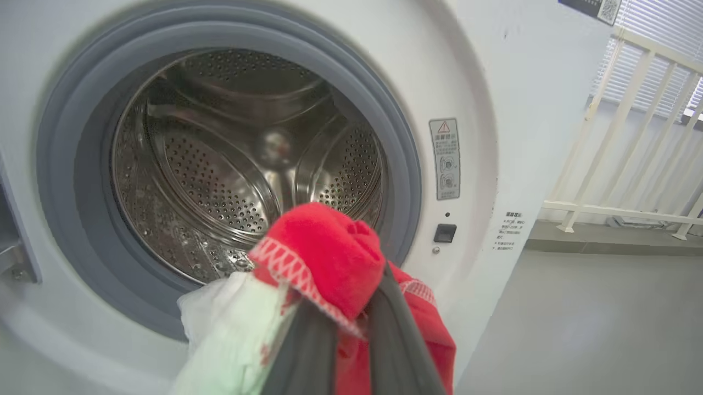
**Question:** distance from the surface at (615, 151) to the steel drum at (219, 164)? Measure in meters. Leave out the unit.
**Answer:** 1.849

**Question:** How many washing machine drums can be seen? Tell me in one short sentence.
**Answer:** There is one washing machine drum.

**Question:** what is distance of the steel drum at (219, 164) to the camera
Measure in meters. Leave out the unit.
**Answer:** 0.533

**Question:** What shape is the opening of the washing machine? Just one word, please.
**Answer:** Round

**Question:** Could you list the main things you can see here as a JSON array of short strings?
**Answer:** ["washing machine", "metal drum", "red fabric", "white fabric", "gripper", "white railing", "warning label", "floor"]

